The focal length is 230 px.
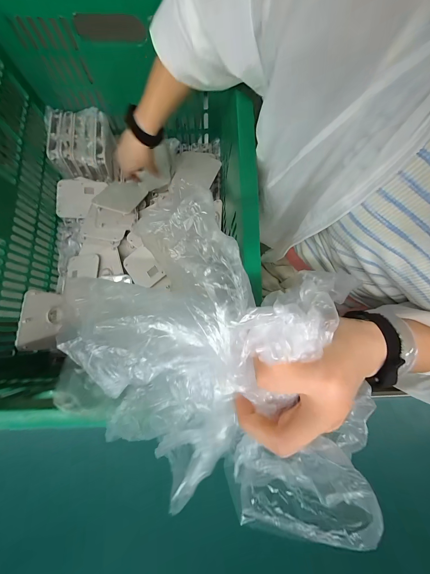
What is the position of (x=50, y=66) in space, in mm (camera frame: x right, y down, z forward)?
(-348, -465, 472)

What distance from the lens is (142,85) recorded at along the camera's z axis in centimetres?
51.4

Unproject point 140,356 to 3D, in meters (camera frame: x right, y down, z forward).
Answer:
(-0.054, 0.050, 0.164)

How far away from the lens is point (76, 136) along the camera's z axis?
54.6 centimetres

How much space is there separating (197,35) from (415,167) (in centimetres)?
27.0

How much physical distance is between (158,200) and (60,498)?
86.8 cm

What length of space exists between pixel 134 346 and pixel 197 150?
2.193 ft

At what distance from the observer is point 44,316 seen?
20.69 inches

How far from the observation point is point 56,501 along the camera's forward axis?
63.6cm

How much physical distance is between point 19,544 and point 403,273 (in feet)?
3.203

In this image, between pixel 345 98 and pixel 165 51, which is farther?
pixel 165 51

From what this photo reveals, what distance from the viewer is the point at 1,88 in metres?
0.435

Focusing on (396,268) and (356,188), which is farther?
(396,268)

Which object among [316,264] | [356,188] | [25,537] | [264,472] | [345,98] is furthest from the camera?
[25,537]

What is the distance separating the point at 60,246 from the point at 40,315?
0.185m

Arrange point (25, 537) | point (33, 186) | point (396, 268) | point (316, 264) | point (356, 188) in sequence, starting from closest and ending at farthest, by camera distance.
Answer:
1. point (356, 188)
2. point (396, 268)
3. point (316, 264)
4. point (33, 186)
5. point (25, 537)

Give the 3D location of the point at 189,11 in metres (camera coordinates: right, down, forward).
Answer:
(-0.028, -0.296, 0.241)

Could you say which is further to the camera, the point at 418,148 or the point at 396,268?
the point at 396,268

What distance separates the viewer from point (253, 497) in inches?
6.09

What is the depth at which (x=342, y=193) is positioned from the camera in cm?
22.1

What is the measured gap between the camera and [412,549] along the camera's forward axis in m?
0.383

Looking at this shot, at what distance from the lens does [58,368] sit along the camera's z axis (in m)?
0.503

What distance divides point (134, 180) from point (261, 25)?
379 millimetres
